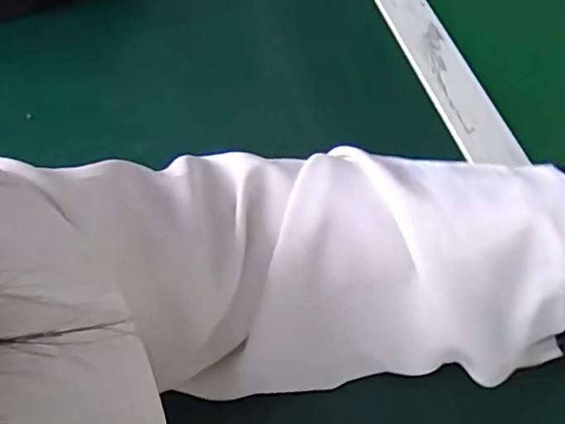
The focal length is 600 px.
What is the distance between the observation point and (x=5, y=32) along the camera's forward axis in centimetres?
50.4

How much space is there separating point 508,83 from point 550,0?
205 millimetres

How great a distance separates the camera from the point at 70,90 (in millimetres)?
568

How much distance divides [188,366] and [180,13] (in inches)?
15.42

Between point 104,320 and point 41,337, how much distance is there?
2.6 cm

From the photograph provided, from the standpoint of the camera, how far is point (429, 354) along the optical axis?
299 millimetres

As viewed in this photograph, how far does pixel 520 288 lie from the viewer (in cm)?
27.9

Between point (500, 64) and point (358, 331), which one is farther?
point (500, 64)

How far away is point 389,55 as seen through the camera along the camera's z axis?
2.193 feet

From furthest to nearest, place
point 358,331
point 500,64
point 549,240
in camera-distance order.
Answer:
1. point 500,64
2. point 358,331
3. point 549,240

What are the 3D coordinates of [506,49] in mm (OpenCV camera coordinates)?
(499, -361, 1295)

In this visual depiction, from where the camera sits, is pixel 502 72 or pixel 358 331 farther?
pixel 502 72

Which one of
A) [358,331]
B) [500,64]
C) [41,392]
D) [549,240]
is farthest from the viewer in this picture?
[500,64]

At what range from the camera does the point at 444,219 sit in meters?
0.287

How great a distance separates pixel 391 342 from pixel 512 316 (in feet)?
0.196

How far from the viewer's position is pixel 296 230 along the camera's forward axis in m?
0.291

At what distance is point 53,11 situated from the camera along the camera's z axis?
496mm

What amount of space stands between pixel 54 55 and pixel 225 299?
346 mm

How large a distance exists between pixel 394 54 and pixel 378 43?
2.3 cm

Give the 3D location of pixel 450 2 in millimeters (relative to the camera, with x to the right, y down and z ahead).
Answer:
(363, -450, 1264)

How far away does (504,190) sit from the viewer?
0.294 m

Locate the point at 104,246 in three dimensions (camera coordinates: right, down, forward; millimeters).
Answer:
(-67, 13, 236)

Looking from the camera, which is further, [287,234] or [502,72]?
[502,72]
